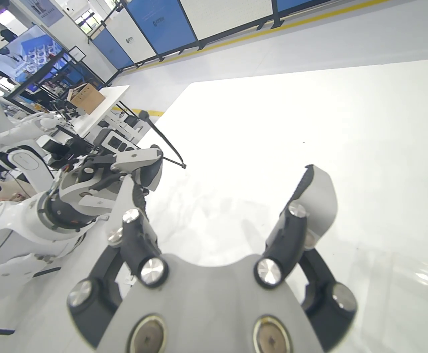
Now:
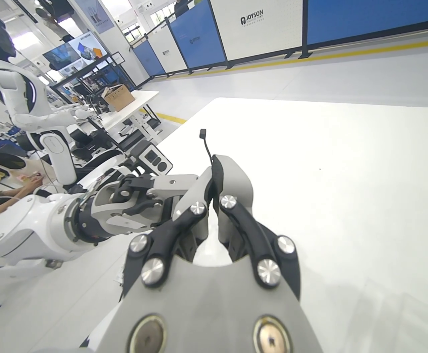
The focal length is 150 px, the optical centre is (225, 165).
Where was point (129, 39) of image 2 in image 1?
[85, 30]
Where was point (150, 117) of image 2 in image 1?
[127, 115]
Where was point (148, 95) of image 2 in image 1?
[119, 91]
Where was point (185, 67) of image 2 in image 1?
[154, 53]
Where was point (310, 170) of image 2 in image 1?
[295, 146]
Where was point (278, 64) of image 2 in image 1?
[251, 37]
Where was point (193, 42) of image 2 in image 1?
[158, 24]
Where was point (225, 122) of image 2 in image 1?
[204, 109]
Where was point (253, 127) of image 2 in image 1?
[233, 110]
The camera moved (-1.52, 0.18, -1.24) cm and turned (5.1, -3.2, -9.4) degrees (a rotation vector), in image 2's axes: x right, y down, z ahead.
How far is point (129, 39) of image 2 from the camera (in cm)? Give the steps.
Same point in image 1: (85, 30)
Lens distortion: small
Without the rotation = (85, 30) rotated by (-5.1, 3.2, 9.4) degrees = (129, 40)
Disparity in y = 40 - 39 = 1 px, too small to triangulate
Estimated depth ~ 390.2 cm
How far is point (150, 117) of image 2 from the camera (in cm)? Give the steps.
Same point in image 1: (127, 115)
Lens distortion: small
Without the rotation = (127, 115) rotated by (-5.1, 3.2, 9.4) degrees = (149, 117)
Disparity in x = 149 - 150 = -1 px, too small to triangulate
Estimated depth ~ 252.1 cm
